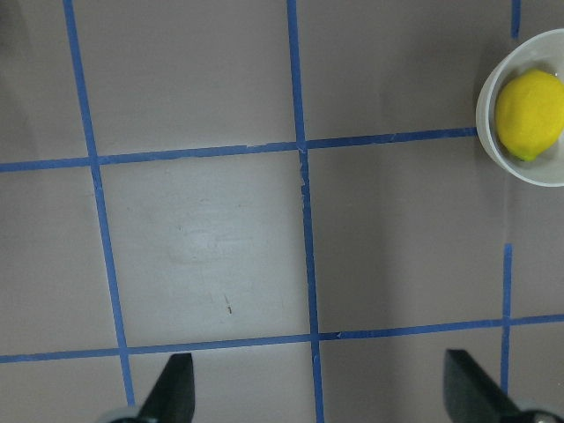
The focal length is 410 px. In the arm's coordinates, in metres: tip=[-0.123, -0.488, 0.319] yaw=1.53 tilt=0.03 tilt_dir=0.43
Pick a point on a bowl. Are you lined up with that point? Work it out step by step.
Bowl: pixel (486, 132)
Going straight down, the gripper lands at: (292, 222)
Offset right in the image ≈ 0.192 m
Offset up in the image ≈ 0.096 m
Image right, in the arm's axes = (cos(yaw), sin(yaw)) = (cos(1.53), sin(1.53)) = (0.041, 0.999)
Image up, in the arm's axes = (-sin(yaw), cos(yaw)) = (-0.999, 0.041)
Move = offset right × image right + offset up × image up = 0.192 × (0.041, 0.999) + 0.096 × (-0.999, 0.041) = (-0.088, 0.196) m
Goal = tip + move = (-0.123, -0.488) + (-0.088, 0.196) = (-0.211, -0.292) m
Distance to move = √((-0.088)² + 0.196²) = 0.215 m
Lined up (within 0.02 m)? 0.215 ≥ 0.02, so no
